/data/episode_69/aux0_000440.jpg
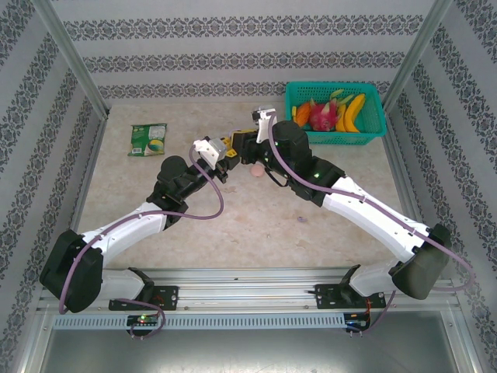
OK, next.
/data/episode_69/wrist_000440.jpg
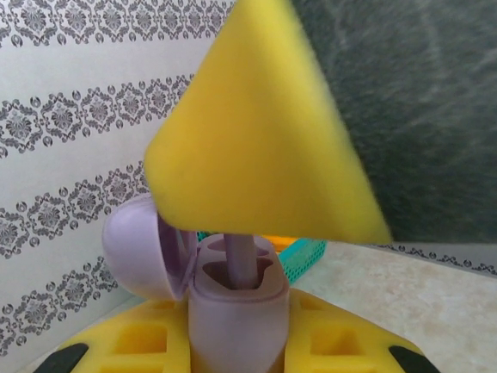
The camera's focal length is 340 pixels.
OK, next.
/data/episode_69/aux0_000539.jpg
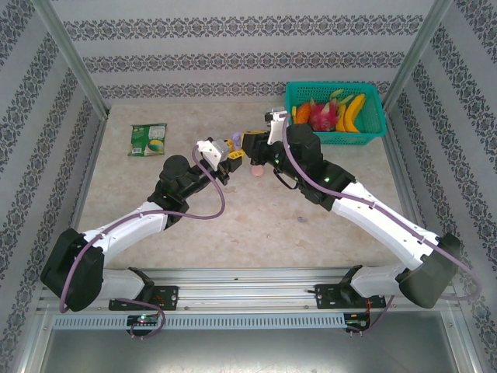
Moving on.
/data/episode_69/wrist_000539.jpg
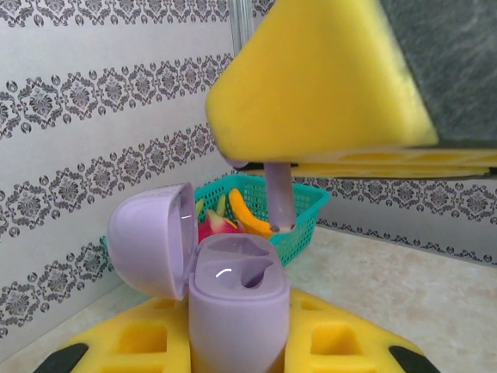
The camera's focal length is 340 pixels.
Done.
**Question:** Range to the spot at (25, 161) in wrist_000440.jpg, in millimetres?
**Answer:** 456 mm.

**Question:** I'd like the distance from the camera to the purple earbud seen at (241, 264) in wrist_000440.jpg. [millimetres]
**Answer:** 68 mm.

